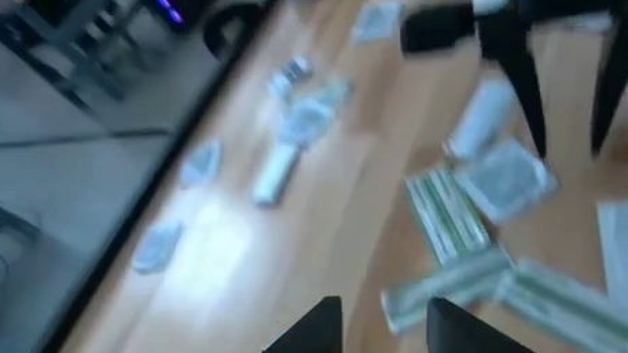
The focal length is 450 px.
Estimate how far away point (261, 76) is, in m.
0.573
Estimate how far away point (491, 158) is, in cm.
33.2
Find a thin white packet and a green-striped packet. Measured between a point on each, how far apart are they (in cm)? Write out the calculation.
Thin white packet: pixel (507, 180), depth ≈ 31.5 cm
Green-striped packet: pixel (447, 217), depth ≈ 32.2 cm
Offset in the image plane ≈ 4.9 cm
Depth offset = 32.2 - 31.5 = 0.7 cm
Total distance = √(offset in the image plane² + depth offset²) = √(4.9² + 0.7²) = 4.9 cm
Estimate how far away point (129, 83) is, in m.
3.513
